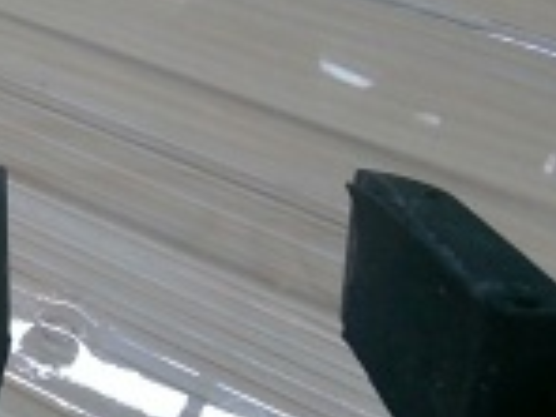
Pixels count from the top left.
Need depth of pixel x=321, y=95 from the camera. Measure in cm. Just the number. 28.6
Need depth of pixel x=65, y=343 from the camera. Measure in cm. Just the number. 21.0
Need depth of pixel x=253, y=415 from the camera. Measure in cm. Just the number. 20.9
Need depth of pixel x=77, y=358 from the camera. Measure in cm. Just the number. 20.8
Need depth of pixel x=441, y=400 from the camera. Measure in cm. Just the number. 8.6
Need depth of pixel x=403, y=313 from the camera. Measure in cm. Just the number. 9.4
